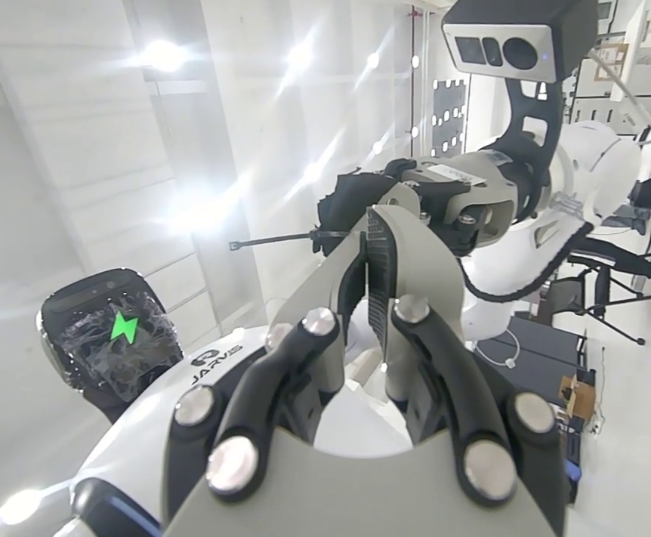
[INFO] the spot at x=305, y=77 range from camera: 5.28 m.
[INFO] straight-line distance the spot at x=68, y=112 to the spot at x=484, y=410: 4.88 m.
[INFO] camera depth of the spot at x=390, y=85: 6.65 m.
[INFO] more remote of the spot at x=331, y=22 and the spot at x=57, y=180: The spot at x=331, y=22.
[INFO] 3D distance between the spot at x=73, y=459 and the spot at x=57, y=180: 3.29 m.
